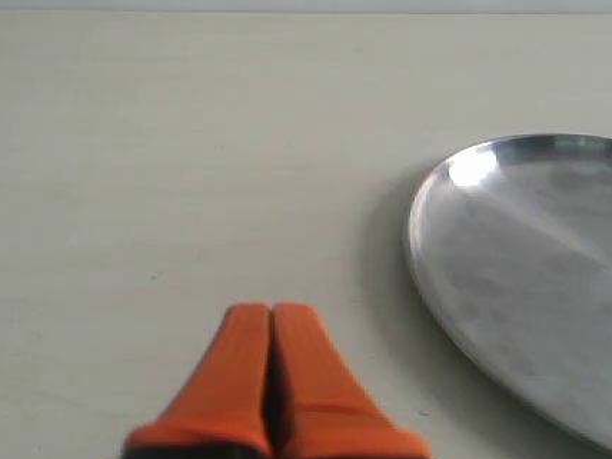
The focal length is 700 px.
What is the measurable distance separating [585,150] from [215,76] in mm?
276

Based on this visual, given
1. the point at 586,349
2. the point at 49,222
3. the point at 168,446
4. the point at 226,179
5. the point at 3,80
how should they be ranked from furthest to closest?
the point at 3,80 → the point at 226,179 → the point at 49,222 → the point at 586,349 → the point at 168,446

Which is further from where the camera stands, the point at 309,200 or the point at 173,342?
the point at 309,200

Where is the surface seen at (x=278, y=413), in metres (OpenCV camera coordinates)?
(-0.004, 0.026, 0.101)

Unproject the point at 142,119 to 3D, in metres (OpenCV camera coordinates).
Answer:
(-0.117, -0.079, 0.494)

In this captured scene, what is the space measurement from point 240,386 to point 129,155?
389mm

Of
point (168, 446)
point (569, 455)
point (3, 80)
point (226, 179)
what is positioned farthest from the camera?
point (3, 80)

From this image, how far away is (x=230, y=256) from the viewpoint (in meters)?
0.39

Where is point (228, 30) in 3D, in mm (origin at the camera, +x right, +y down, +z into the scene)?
(-70, -178, 618)

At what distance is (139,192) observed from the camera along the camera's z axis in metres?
0.43

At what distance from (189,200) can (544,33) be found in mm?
408

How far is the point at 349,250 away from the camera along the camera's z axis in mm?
401

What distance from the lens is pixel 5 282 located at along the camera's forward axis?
0.36 meters

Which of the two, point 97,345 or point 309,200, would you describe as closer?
point 97,345

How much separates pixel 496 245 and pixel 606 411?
0.11m

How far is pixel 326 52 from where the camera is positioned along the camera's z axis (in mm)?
598

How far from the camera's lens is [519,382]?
33.6cm

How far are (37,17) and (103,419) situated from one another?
0.44 m

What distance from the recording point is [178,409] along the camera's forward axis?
0.08m

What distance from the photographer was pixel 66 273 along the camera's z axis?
0.37 m

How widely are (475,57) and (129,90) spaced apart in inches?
11.64

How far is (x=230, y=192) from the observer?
1.430 ft

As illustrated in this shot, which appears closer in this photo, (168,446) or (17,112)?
(168,446)
